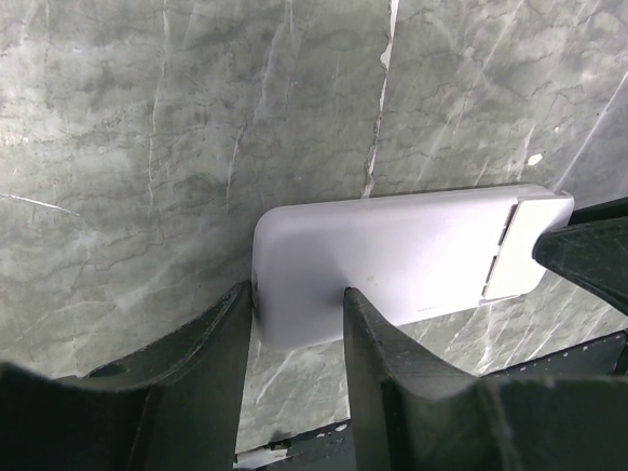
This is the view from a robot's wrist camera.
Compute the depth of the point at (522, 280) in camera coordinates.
Looks like 18.9 cm.
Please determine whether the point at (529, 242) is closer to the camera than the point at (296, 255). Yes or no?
no
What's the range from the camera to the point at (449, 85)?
Its depth is about 15.0 cm.
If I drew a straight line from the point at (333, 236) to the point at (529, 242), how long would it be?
roughly 9.5 cm
